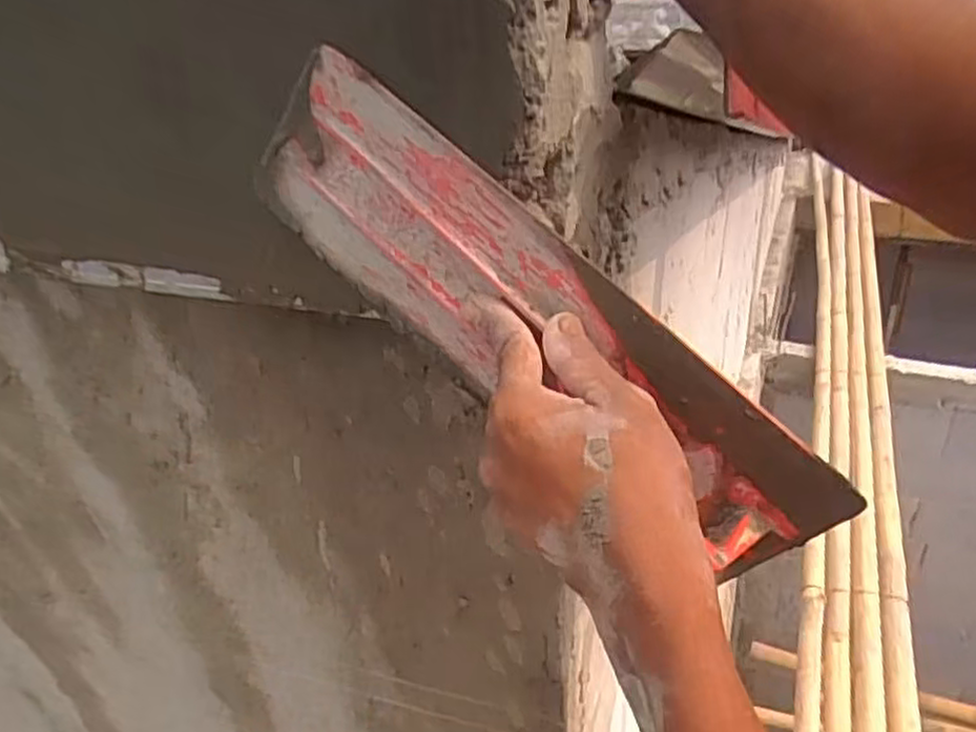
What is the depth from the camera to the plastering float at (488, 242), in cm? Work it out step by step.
Opposite edges: (285, 115), (798, 548)
Actual span across the view: about 29.0 cm
Apparent span = sqrt((798 - 285)^2 + (548 - 115)^2) = 671 px
Focal length: about 760 px
Distance = focal length * actual span / apparent span = 760 * 29.0 / 671 = 32.8 cm
